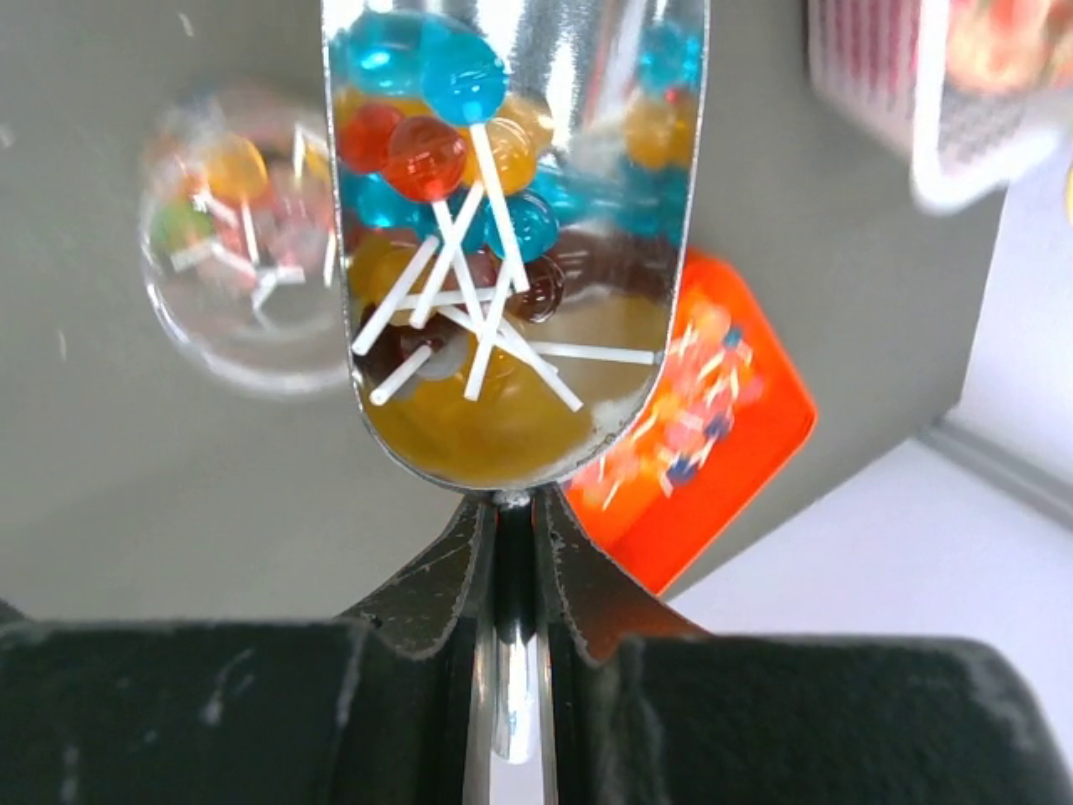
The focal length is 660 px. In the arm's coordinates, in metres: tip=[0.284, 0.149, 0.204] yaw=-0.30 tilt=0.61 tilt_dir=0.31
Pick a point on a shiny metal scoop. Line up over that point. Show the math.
Shiny metal scoop: at (606, 93)
Where the gripper would land: (310, 257)
Gap right in the image ≈ 0.011 m
Gap up in the image ≈ 0.084 m
Image right, in the arm's axes = (cos(yaw), sin(yaw)) = (cos(-0.30), sin(-0.30)) = (0.955, -0.296)
Image up, in the arm's axes = (-sin(yaw), cos(yaw)) = (0.296, 0.955)
Move = gap right * image right + gap up * image up = 0.011 * (0.955, -0.296) + 0.084 * (0.296, 0.955) = (0.035, 0.077) m
Target = tip + move = (0.284, 0.149) + (0.035, 0.077) = (0.319, 0.226) m
Length of the move = sqrt(0.035^2 + 0.077^2) = 0.085 m
Already lined up (within 0.02 m)? 0.085 >= 0.02, so no
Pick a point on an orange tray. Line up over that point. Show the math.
Orange tray: at (654, 503)
Where the gripper would land: (310, 257)
Gap right in the image ≈ 0.216 m
Gap up in the image ≈ -0.218 m
Image right, in the arm's axes = (cos(yaw), sin(yaw)) = (cos(-0.30), sin(-0.30)) = (0.955, -0.296)
Image up, in the arm's axes = (-sin(yaw), cos(yaw)) = (0.296, 0.955)
Move = gap right * image right + gap up * image up = 0.216 * (0.955, -0.296) + (-0.218) * (0.296, 0.955) = (0.142, -0.272) m
Target = tip + move = (0.284, 0.149) + (0.142, -0.272) = (0.426, -0.123) m
Length of the move = sqrt(0.142^2 + (-0.272)^2) = 0.307 m
Already lined up (within 0.02 m)? 0.307 >= 0.02, so no
